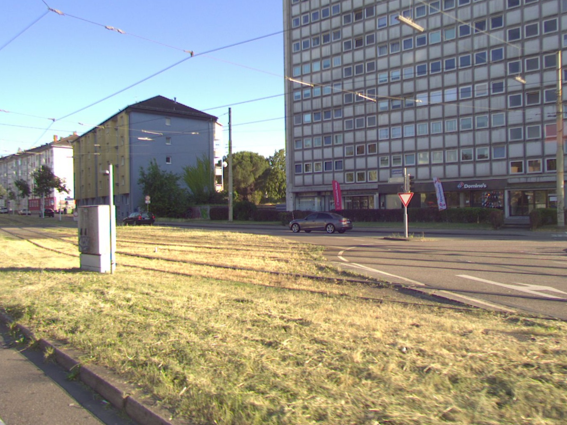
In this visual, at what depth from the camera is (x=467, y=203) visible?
3966 centimetres

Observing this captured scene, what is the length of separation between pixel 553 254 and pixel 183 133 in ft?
193

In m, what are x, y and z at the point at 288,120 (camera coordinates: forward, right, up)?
(52.75, 0.67, 11.06)

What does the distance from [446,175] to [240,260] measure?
31.8 meters

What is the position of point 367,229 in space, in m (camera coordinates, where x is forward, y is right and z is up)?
(33.49, 6.66, -1.29)

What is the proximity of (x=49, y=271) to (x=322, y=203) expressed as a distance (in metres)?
41.5

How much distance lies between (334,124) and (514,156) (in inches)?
781

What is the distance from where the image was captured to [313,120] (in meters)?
50.9

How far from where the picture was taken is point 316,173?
165 ft

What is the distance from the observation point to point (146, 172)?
206 ft

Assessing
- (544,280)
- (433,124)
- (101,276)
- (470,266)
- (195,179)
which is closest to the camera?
(544,280)

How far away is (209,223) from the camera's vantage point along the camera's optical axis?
168ft

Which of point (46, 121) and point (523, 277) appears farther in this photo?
point (46, 121)

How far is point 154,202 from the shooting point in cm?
5776

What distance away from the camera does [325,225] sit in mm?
28843

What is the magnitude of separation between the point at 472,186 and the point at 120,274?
3542cm

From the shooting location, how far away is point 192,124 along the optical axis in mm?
66762

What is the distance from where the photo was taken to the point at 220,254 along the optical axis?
1638 cm

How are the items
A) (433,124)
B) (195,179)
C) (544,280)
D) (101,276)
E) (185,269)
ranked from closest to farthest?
(544,280) → (101,276) → (185,269) → (433,124) → (195,179)

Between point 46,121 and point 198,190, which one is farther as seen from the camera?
point 198,190

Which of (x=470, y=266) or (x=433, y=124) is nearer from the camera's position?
(x=470, y=266)

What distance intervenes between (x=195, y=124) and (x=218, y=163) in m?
8.43

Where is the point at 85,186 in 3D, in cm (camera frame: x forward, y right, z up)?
(8265, -3639, 472)
